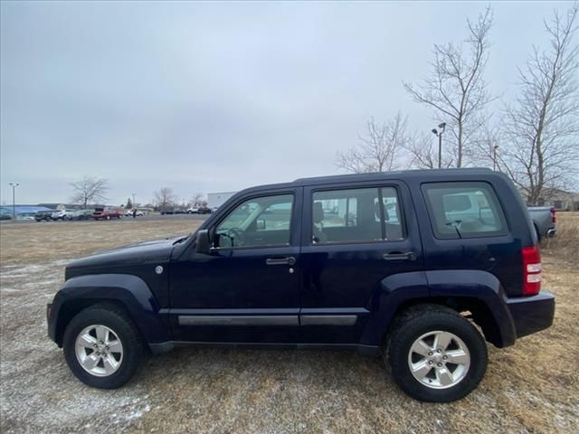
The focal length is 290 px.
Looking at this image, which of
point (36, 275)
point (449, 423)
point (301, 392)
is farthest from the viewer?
point (36, 275)

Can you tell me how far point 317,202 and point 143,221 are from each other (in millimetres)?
37043

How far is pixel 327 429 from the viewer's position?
213 cm

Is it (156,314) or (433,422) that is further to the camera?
(156,314)

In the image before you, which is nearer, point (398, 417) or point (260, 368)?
point (398, 417)

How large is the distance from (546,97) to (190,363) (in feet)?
45.2

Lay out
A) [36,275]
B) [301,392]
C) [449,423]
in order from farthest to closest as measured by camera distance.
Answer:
[36,275]
[301,392]
[449,423]

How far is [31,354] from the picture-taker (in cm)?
333

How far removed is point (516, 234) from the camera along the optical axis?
235 cm

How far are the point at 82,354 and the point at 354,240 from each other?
273 cm

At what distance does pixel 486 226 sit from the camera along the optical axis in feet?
7.97

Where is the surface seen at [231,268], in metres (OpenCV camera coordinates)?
(-0.52, 0.46, 2.59)

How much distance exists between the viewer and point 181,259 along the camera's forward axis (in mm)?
2646

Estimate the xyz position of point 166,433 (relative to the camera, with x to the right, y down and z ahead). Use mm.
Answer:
(-911, 1598, 2154)

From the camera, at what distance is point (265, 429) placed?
7.09 feet

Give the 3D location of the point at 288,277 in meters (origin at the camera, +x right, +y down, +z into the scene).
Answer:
(-0.01, 0.52, 2.53)

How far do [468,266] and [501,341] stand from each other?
27.6 inches

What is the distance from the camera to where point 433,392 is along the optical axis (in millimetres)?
2365

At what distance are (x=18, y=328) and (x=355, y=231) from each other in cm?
475

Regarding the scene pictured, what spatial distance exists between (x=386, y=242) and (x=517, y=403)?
1612 millimetres

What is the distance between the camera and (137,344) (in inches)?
105

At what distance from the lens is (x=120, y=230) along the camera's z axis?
22297 mm

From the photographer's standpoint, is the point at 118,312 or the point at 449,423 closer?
the point at 449,423
